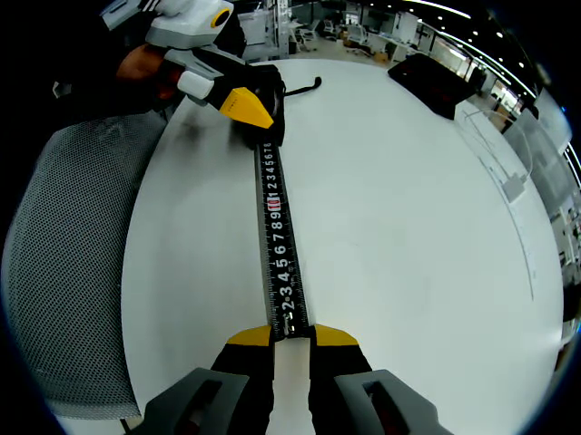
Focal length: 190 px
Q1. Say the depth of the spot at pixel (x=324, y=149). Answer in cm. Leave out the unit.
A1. 19.7

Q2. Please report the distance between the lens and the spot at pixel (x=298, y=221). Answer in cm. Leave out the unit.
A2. 16.1

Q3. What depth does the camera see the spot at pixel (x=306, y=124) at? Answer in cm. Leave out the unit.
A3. 21.9

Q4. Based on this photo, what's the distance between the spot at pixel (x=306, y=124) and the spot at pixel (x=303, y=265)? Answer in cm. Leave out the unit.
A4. 17.8

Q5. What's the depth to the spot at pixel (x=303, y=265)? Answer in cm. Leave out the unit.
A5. 14.5

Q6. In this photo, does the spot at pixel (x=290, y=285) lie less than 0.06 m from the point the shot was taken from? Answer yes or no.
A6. No.

